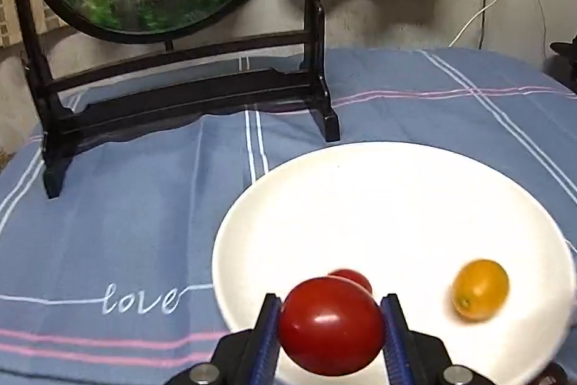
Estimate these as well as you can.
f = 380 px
Measure the width of the small round red tomato at pixel (330, 326) from the image. Use inches. 1.2 inches
Along the viewing direction, how far away is the white plate at pixel (402, 214), in inches? 12.4 inches
Find the real distance, not the image one, between the white plate at pixel (402, 214) and the small round red tomato at pixel (330, 326). Use inches. 8.8 inches
Quick one: depth of the small round red tomato at pixel (330, 326), in inches? 4.0 inches
